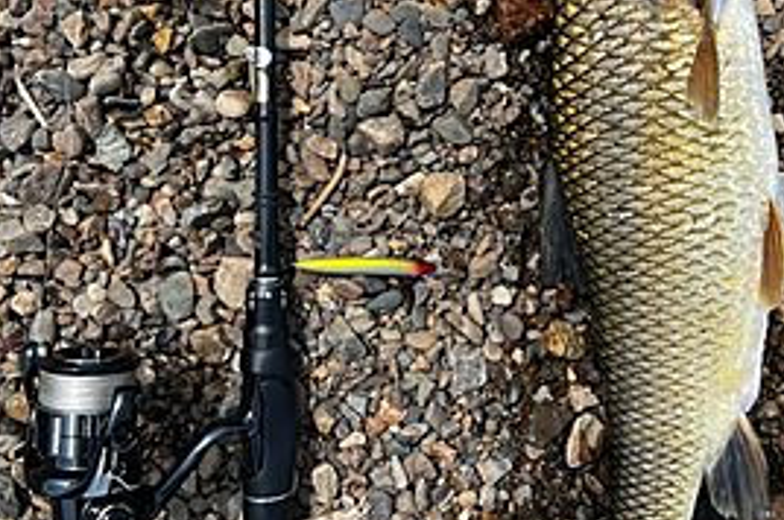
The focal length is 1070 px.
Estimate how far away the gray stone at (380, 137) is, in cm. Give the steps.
Edge pixels: (368, 118), (390, 154)
Actual size ≈ 2.3 cm
Size in pixels = √((390 - 368)² + (154 - 118)²) = 42 px
Distance = focal length × actual size / size in pixels = 1070 × 2.3 / 42 = 58.6 cm
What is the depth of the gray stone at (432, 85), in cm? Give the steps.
Edge pixels: (430, 62), (430, 109)
Actual size ≈ 2.5 cm
Size in pixels = 109 - 62 = 47 px
Distance = focal length × actual size / size in pixels = 1070 × 2.5 / 47 = 56.9 cm
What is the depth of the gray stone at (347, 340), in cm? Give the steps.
Edge pixels: (330, 323), (360, 360)
Actual size ≈ 2.5 cm
Size in pixels = √((360 - 330)² + (360 - 323)²) = 48 px
Distance = focal length × actual size / size in pixels = 1070 × 2.5 / 48 = 55.7 cm
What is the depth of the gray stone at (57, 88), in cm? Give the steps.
Edge pixels: (32, 85), (83, 85)
Actual size ≈ 2.7 cm
Size in pixels = 83 - 32 = 51 px
Distance = focal length × actual size / size in pixels = 1070 × 2.7 / 51 = 56.6 cm
